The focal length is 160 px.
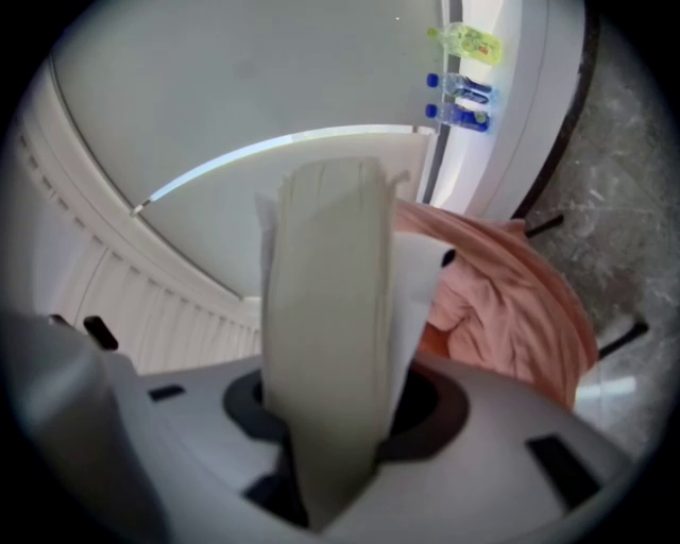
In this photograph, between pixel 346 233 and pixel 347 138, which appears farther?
pixel 347 138

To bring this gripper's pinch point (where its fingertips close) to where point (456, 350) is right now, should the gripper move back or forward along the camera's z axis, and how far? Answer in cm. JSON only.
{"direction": "forward", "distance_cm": 36.1}

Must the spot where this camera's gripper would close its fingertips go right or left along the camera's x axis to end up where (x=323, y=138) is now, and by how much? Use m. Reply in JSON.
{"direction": "left", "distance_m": 0.069}

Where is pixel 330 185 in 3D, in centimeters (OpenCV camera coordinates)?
(-0.6, -4.1, 7.5)

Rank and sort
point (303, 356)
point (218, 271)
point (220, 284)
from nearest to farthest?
point (303, 356)
point (218, 271)
point (220, 284)

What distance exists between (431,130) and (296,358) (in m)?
0.699

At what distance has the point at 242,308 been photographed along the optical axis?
203.6 centimetres

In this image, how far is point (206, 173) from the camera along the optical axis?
1.906ft

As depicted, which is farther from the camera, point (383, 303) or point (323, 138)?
point (323, 138)

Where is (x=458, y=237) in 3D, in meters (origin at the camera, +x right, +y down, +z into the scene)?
(0.190, -0.048, 0.230)

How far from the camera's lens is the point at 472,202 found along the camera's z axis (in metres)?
0.468

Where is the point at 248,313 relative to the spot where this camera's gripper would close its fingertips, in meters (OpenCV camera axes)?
(-1.351, 0.622, 1.928)

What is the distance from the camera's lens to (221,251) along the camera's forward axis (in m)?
1.133

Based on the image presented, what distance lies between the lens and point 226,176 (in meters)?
0.617

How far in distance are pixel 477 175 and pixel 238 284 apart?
2189 millimetres

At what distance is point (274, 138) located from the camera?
1.595 ft

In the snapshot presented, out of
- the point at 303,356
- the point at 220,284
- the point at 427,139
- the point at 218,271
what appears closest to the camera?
the point at 303,356

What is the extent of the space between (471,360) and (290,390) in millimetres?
628

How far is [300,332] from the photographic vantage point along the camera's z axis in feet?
0.210

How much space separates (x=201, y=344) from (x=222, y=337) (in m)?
0.390

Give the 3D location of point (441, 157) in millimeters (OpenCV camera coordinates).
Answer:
(447, -498, 582)

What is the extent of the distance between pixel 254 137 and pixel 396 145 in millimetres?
553

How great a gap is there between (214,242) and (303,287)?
55.20 inches

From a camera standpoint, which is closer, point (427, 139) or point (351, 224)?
point (351, 224)

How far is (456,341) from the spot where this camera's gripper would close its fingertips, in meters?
0.599

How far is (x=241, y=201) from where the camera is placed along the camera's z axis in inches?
29.51

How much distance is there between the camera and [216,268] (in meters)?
1.385
